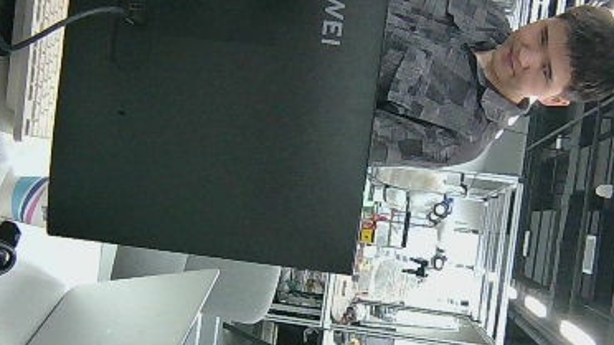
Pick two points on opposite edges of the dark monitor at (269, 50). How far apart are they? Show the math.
Actual span ≈ 30.4 cm
Edges: (78, 26), (379, 65)
Span in the image = √((379 - 78)² + (65 - 26)²) = 304 px
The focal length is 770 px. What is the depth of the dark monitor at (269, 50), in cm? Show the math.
Depth = focal length · actual span / span in the image = 770 · 30.4 / 304 = 77.0 cm
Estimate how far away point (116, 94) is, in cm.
76.8
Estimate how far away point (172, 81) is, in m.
0.759
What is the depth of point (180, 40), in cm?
75.6
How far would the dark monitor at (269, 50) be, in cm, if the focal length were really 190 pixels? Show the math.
Depth = focal length · actual span / span in the image = 190 · 30.4 / 304 = 19.0 cm
